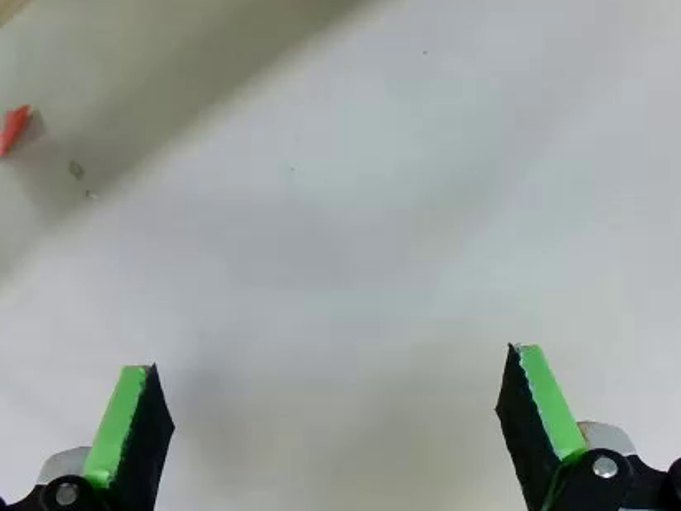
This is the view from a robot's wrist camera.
1. What's the camera's distance to the red scrap at [12, 129]?
10.0 in
2. I'd like the distance from the camera to the spot at [85, 351].
9.8 in
3. How far off is the spot at [219, 134] from whoever took this picture?
9.6 in
4. Please report the distance between the lens and the spot at [488, 111].
9.1 in
5. What's the z-distance of the spot at [652, 25] from the camera?
8.8 in
6. Give the depth of the spot at [220, 405] relative to the camera.
9.5 in
7. Quick sanity check: the spot at [498, 427] more than 14 in out from the camera?
No
